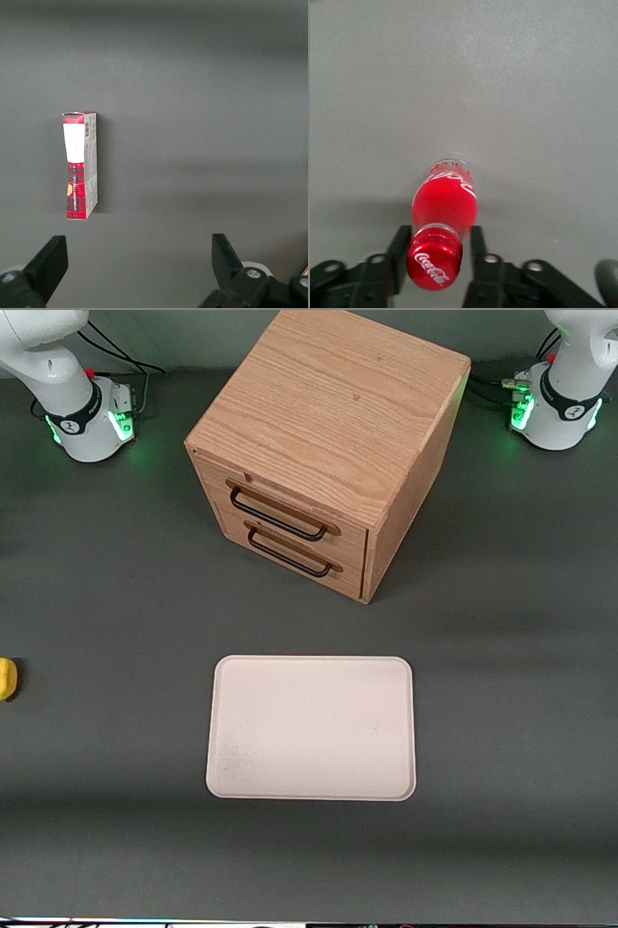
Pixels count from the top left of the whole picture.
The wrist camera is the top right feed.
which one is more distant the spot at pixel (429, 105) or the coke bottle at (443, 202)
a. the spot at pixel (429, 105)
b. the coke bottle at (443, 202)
a

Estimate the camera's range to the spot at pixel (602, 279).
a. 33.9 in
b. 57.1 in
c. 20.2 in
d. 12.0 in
d

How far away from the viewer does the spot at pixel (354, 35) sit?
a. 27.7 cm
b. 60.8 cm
a

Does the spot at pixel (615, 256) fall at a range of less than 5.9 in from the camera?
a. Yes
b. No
b

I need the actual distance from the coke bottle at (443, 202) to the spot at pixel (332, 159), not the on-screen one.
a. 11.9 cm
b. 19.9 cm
b

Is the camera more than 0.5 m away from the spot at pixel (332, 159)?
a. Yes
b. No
b

